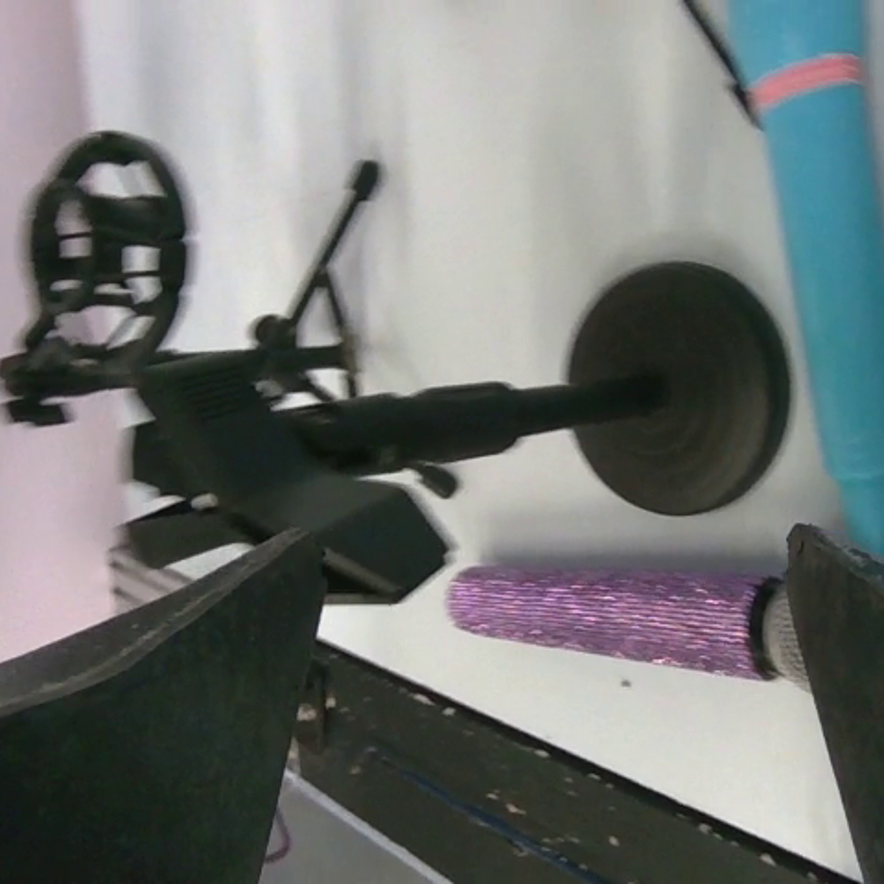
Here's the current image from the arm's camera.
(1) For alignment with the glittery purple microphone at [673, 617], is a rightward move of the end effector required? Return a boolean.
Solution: true
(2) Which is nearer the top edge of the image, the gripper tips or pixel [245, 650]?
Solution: The gripper tips are closer to the top edge than pixel [245, 650].
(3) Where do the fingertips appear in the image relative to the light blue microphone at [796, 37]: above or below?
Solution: In the image, the fingertips are below the light blue microphone at [796, 37].
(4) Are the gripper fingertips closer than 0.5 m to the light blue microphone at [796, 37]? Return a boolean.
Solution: true
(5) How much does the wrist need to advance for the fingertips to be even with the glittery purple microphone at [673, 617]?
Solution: It's 6.8 cm.
